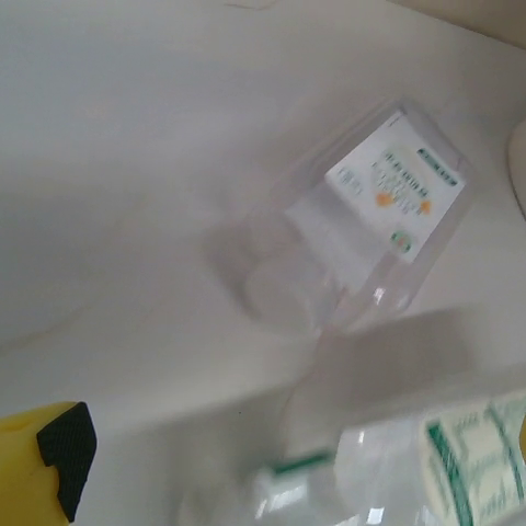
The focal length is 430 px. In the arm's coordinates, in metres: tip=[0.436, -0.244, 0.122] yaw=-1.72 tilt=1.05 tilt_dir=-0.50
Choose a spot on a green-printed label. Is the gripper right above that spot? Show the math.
Green-printed label: pixel (462, 444)
Spot straight below the gripper: (177, 456)
Gap right in the picture ≈ 0.092 m
Gap up in the picture ≈ 0.004 m
Picture right, in the arm's axes = (cos(yaw), sin(yaw)) = (cos(-1.72), sin(-1.72)) = (-0.149, -0.989)
Picture up, in the arm's axes = (-sin(yaw), cos(yaw)) = (0.989, -0.149)
Move = gap right × picture right + gap up × picture up = 0.092 × (-0.149, -0.989) + 0.004 × (0.989, -0.149) = (-0.010, -0.092) m
Goal = tip + move = (0.436, -0.244) + (-0.010, -0.092) = (0.426, -0.336) m
Length of the move = √((-0.010)² + (-0.092)²) = 0.093 m
Lined up (within 0.02 m)? 0.093 ≥ 0.02, so no
